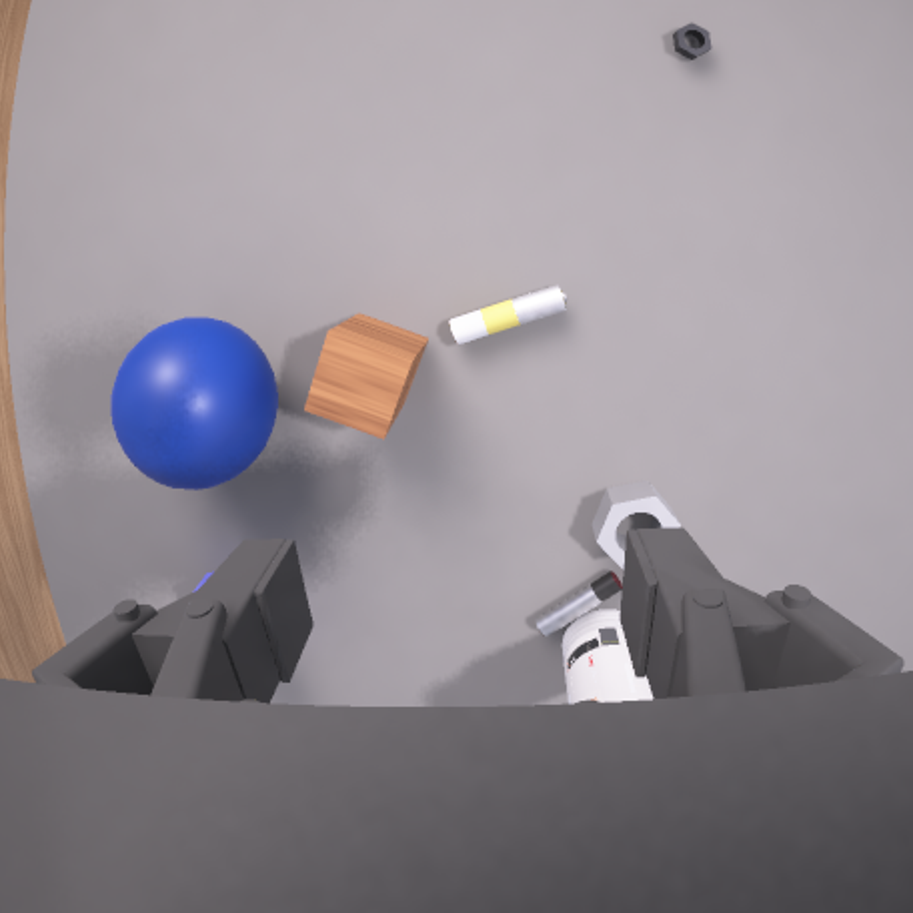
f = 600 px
left or right for the block @ (365, 373)

Left

If I want the jaws centered on the nut @ (697, 35) vertically in the wrist view, how far up or down do I go?

Up 15.4 cm

Advance the TCP 20 cm along its approach direction: would it remain short of the point at (379, 405)?

No

Left or right: where is the battery @ (579, 603) relative to the jaws?

Right

